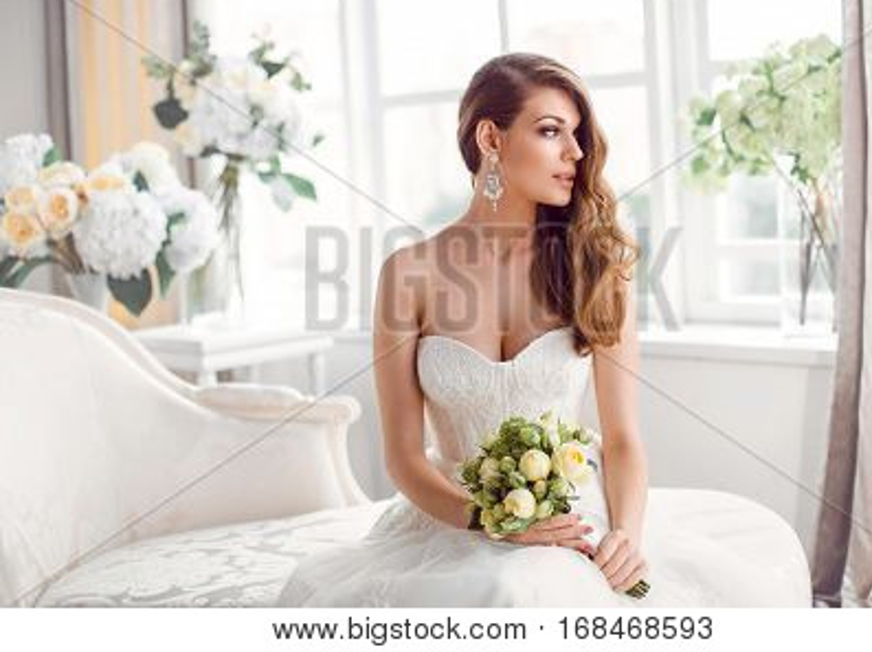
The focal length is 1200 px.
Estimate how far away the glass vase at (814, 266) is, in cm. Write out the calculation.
Edges: (802, 196), (801, 327)
Actual size ≈ 28.5 cm
Apparent size = sqrt((802 - 801)^2 + (327 - 196)^2) = 131 px
Distance = focal length * actual size / apparent size = 1200 * 28.5 / 131 = 261.1 cm
